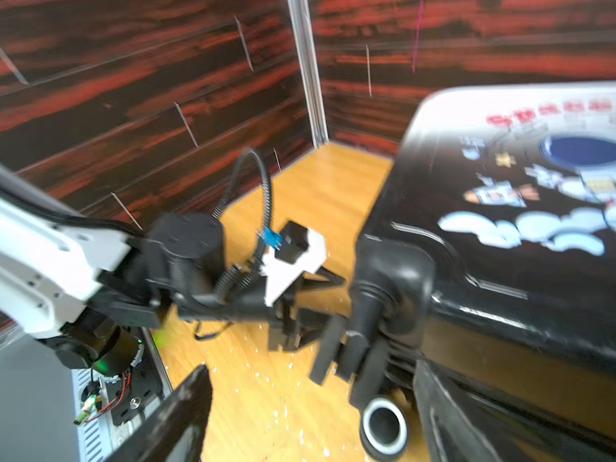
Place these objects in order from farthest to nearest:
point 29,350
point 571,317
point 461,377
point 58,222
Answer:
point 29,350
point 58,222
point 461,377
point 571,317

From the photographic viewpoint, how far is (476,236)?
0.193m

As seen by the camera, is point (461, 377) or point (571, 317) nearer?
point (571, 317)

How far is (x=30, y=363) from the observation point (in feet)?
1.613

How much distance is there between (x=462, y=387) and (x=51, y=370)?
665mm

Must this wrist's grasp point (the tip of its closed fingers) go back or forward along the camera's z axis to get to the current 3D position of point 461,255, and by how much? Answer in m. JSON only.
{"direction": "forward", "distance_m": 0.093}

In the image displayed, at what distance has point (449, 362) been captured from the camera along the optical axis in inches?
8.31

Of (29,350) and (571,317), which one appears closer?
(571,317)

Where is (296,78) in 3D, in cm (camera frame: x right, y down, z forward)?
(-3.5, -43.7, 79.1)

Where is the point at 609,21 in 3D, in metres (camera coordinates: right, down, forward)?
(0.413, -0.268, 0.358)

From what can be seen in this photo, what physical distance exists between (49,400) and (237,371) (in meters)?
0.330

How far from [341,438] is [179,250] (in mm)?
289

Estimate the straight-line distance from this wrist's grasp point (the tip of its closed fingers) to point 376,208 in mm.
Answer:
167

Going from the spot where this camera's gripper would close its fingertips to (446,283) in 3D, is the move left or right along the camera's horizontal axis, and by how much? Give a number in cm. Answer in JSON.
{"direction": "right", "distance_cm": 9.7}

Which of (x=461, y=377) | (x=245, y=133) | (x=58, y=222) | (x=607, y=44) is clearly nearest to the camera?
(x=461, y=377)

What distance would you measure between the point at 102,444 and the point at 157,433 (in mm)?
461

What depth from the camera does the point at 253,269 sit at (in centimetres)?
28.0

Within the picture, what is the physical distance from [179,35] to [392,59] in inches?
19.24

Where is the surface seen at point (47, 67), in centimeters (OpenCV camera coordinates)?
(-48.3, -28.1, 47.0)

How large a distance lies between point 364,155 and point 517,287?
0.671 metres

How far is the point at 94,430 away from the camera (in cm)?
38.4

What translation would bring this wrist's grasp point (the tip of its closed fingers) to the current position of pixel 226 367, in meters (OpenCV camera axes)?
(-0.132, 0.155, 0.323)

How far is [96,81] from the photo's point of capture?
51.9 cm

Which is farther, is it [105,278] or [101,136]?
[101,136]

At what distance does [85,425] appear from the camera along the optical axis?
1.288 feet

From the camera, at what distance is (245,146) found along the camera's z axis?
0.772 meters

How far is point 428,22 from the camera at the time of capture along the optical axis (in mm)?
510
